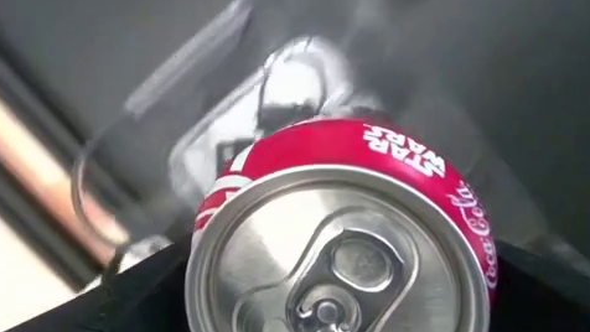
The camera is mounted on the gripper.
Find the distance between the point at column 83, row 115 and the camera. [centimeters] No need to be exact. Around 27 cm.
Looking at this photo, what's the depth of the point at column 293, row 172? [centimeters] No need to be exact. Around 6 cm.
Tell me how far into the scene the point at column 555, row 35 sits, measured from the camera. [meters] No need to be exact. Around 0.28 m.
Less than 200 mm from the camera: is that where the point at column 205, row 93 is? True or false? False.
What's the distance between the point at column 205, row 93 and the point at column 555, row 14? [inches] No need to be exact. Around 10 in.
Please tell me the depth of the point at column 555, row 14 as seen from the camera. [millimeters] Around 280 mm.
